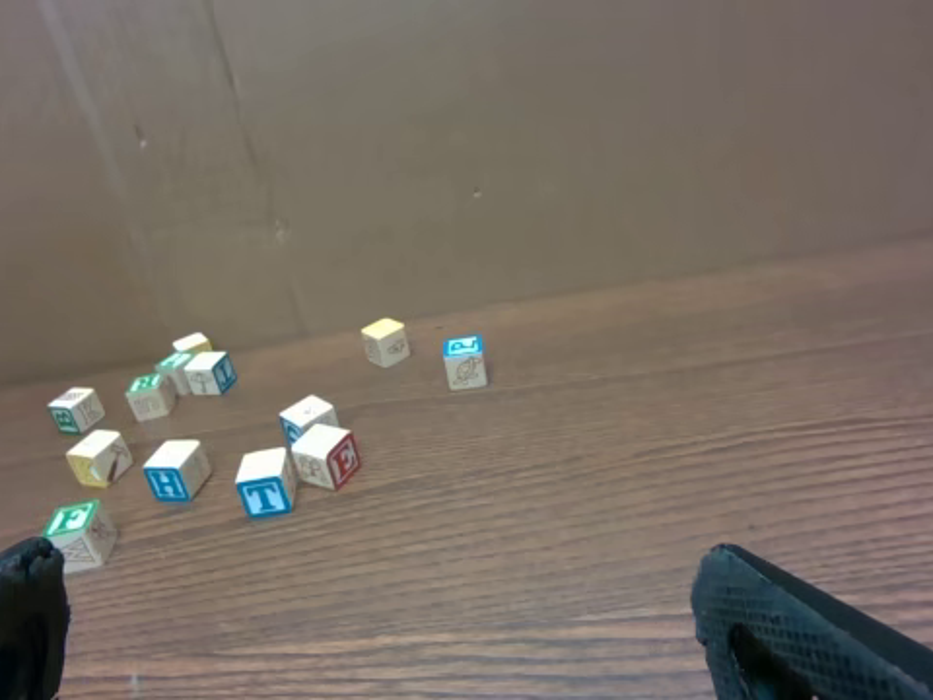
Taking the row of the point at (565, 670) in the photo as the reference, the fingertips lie above it.
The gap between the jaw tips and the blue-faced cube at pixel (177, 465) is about 14.4 inches.
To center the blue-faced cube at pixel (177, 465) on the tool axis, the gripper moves 5.9 inches to the left and 7.1 inches down.
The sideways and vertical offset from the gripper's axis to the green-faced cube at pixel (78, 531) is 7.7 inches to the left and 7.5 inches down.
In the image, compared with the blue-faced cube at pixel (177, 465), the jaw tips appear lower.
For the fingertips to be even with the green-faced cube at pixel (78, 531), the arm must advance 9.0 inches.
